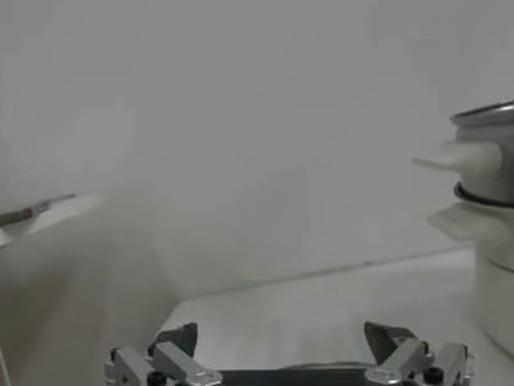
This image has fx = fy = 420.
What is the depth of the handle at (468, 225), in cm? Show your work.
True size ~ 2.6 cm
Edge pixels: (463, 240), (474, 211)
Size in the image = sqrt((474 - 463)**2 + (240 - 211)**2) = 31 px
Distance from the camera = focal length * true size / size in the image = 420 * 2.6 / 31 = 35.2 cm
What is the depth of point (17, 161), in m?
0.72
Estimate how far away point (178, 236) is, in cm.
72.2
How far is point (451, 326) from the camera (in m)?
0.45
